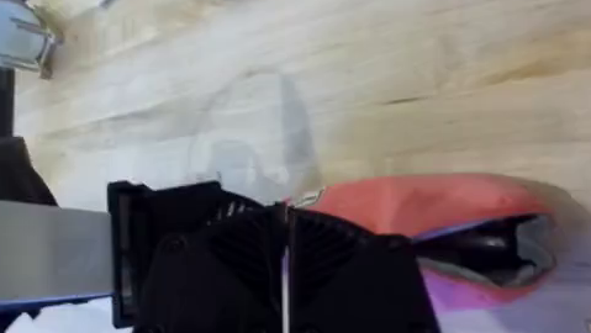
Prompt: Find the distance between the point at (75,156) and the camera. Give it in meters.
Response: about 0.693 m

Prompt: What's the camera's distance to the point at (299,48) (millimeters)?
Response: about 437 mm

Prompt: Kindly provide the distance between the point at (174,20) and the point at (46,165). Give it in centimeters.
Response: about 37.6 cm

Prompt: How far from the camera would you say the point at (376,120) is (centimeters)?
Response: about 37.9 cm

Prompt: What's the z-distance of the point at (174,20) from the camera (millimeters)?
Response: about 563 mm

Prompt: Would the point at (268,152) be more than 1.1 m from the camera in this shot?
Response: no

